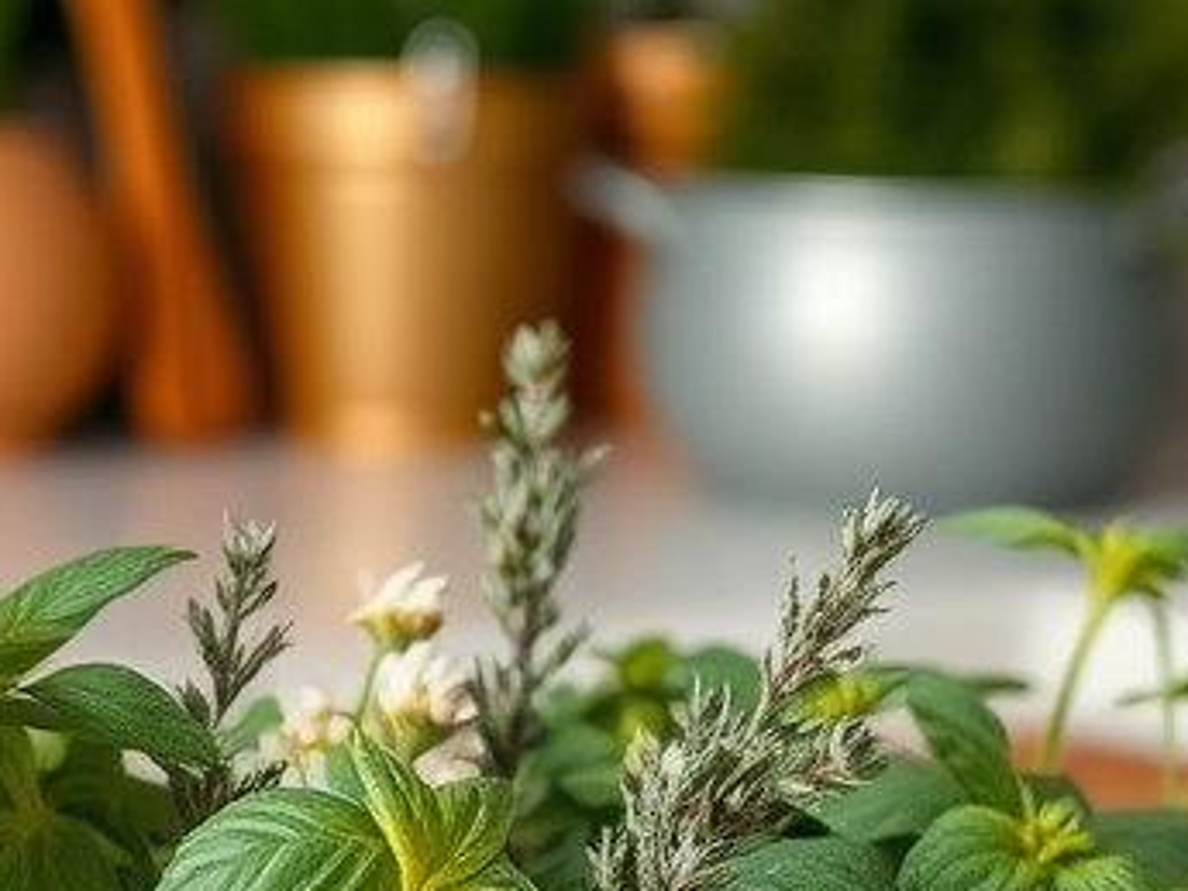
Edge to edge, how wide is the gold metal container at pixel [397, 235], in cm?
13.8 centimetres
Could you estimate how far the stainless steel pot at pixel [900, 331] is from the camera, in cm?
205.6 centimetres
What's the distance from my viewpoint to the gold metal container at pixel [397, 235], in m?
2.300 metres
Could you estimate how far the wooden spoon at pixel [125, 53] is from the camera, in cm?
228.4 centimetres
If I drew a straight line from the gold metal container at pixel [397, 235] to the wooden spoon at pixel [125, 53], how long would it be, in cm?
11.1 centimetres
